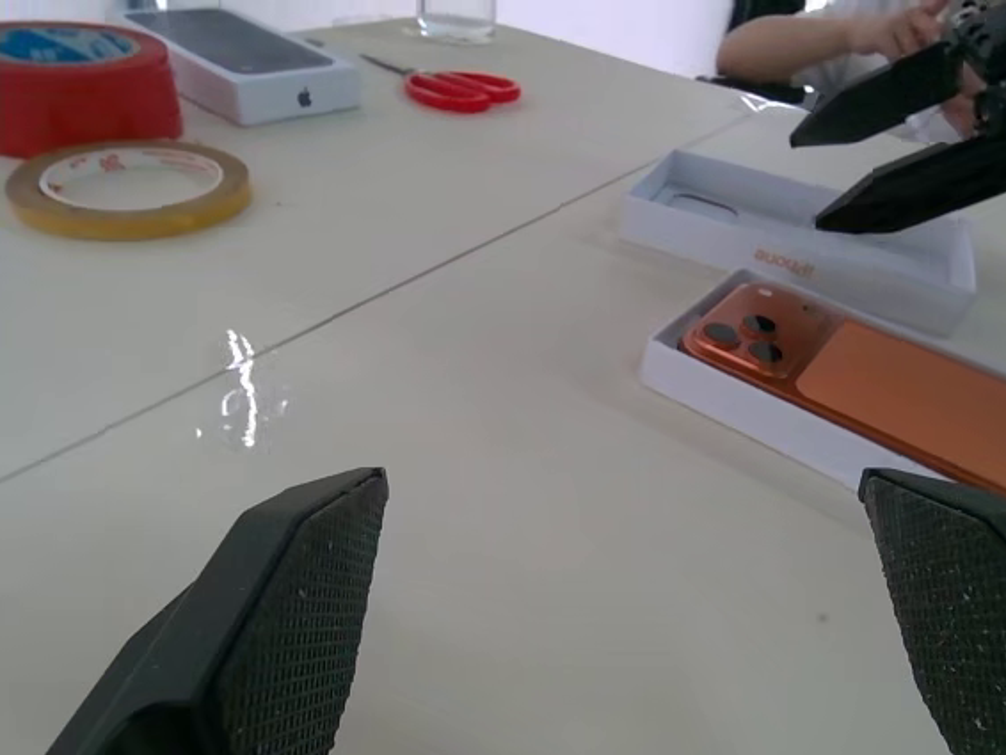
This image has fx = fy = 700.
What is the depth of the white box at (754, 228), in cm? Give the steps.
Actual span: about 17.9 cm
Edge pixels: (627, 197), (974, 283)
Span in the image = sqrt((974 - 627)^2 + (283 - 197)^2) = 357 px
Distance = focal length * actual span / span in the image = 700 * 17.9 / 357 = 35.1 cm
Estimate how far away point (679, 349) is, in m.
0.27
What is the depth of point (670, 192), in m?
0.44
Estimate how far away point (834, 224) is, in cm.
31.4
